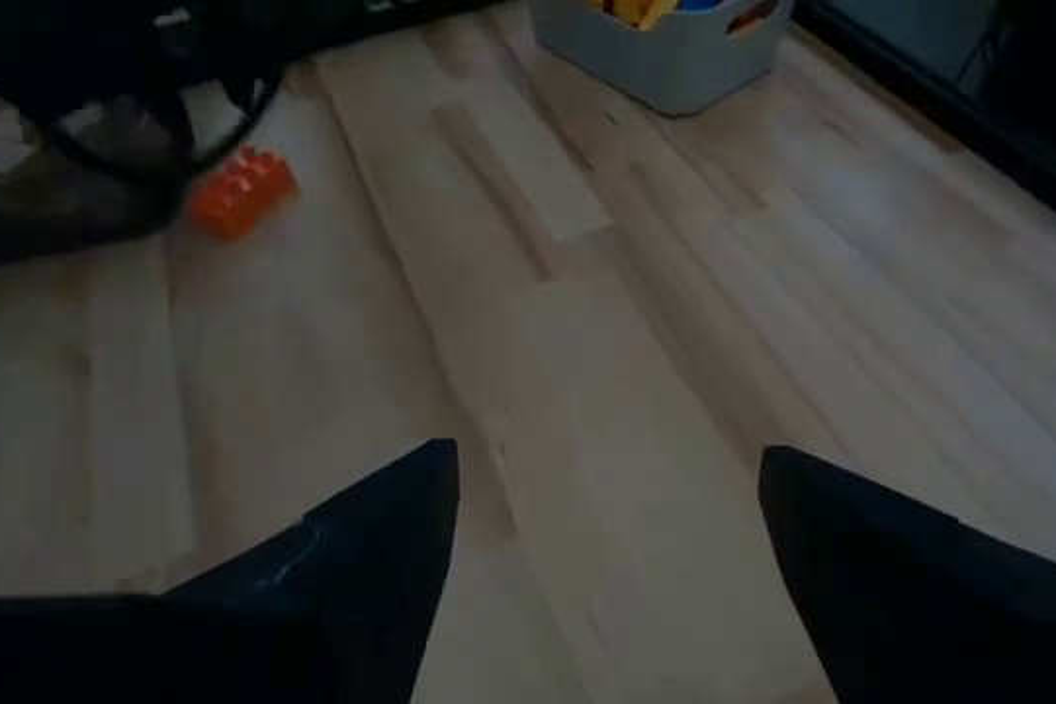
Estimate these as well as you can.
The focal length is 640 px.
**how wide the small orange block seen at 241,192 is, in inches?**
Roughly 1.6 inches

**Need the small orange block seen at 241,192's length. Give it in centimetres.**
Roughly 7.1 centimetres

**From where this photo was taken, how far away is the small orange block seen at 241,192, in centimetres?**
Roughly 41.5 centimetres

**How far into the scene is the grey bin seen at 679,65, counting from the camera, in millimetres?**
Roughly 433 millimetres

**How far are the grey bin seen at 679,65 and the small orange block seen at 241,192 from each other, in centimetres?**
Roughly 30.6 centimetres

